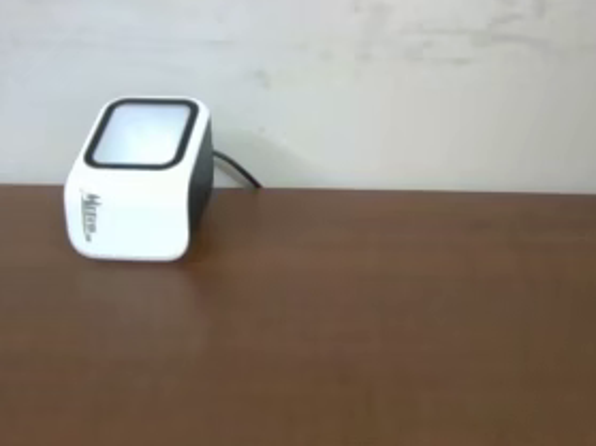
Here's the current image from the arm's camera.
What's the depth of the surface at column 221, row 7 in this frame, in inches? 23.0 in
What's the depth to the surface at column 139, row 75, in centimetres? 61.4 cm
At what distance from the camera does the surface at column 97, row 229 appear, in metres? 0.510 m
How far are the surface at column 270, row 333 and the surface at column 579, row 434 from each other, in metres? 0.189 m
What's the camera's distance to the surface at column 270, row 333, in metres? 0.430 m
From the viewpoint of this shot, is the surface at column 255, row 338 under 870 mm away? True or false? true
